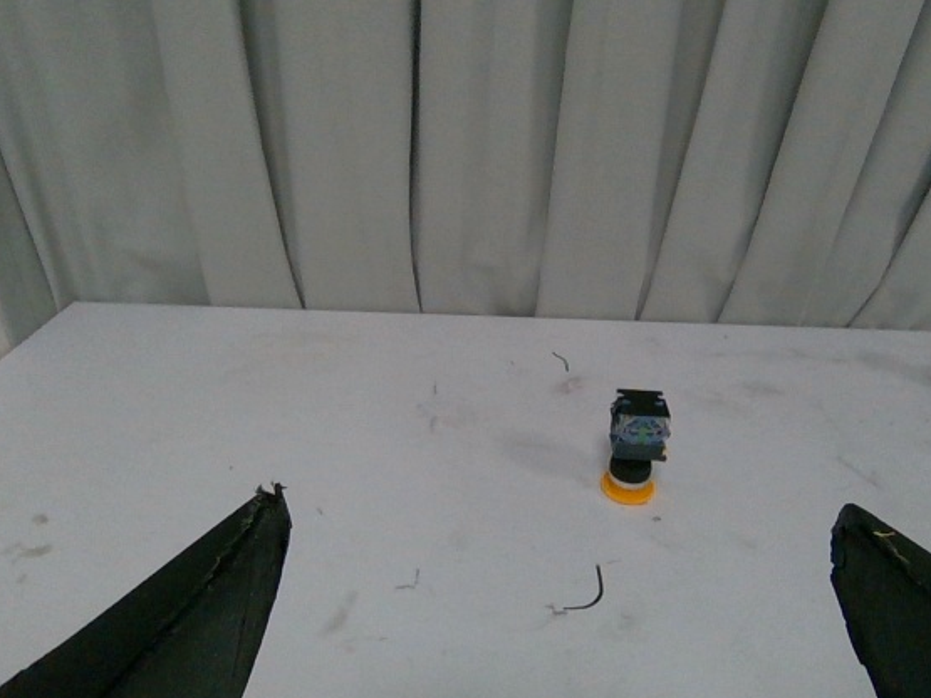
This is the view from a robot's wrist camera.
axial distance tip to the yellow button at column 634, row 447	0.278 m
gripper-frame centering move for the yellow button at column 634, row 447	Right: 0.087 m, down: 0.205 m
